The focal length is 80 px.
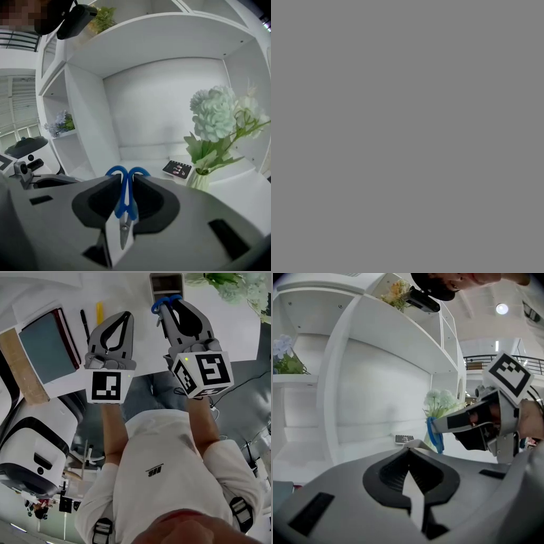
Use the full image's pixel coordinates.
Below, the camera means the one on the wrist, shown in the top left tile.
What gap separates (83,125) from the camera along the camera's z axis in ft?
0.802

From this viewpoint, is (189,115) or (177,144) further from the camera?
(177,144)

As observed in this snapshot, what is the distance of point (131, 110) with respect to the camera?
41.2 centimetres

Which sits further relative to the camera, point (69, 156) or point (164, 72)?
point (69, 156)

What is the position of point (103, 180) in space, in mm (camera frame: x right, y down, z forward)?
(-37, 53, 82)

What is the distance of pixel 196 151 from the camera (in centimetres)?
13.2

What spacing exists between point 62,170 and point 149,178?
986mm

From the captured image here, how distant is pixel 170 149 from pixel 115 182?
382 millimetres

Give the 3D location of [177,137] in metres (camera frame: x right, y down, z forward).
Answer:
(0.217, 0.012, 0.396)

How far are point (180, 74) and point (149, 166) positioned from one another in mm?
476

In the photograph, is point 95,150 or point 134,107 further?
point 134,107

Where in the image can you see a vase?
[199,181]

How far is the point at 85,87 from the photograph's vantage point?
25.2cm

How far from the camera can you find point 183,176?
0.254 metres

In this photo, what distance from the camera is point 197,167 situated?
0.480ft

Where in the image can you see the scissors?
(125, 204)

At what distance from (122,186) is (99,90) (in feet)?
1.343

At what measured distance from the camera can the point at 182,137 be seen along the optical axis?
1.272ft

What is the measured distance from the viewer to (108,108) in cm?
41.5
